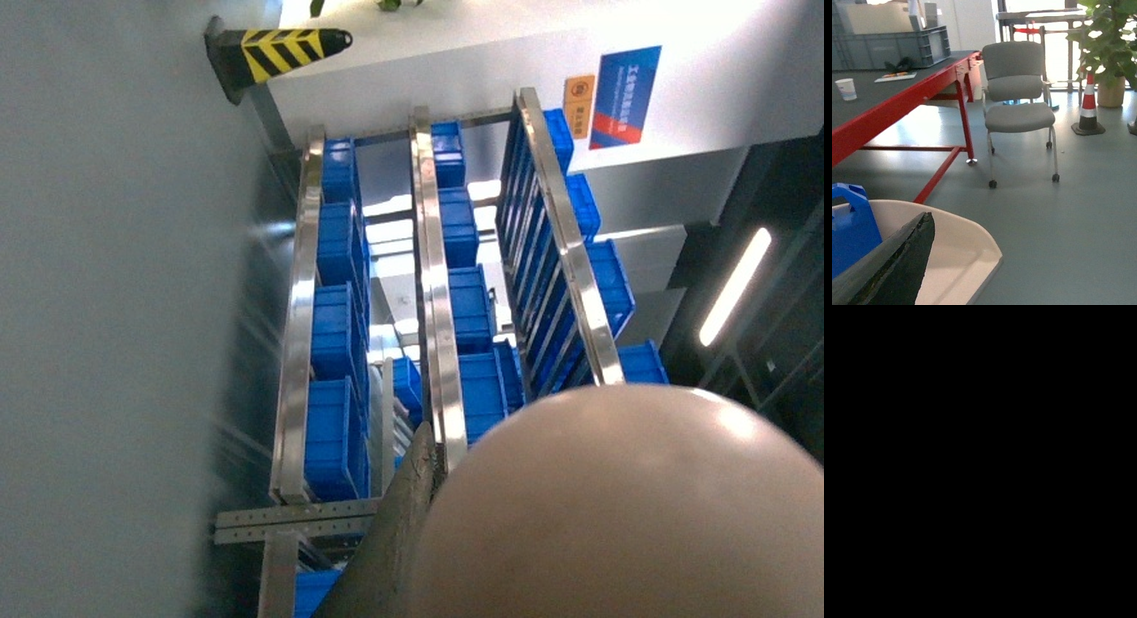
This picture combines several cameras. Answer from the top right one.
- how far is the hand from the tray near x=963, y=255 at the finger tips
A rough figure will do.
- About 8 inches.
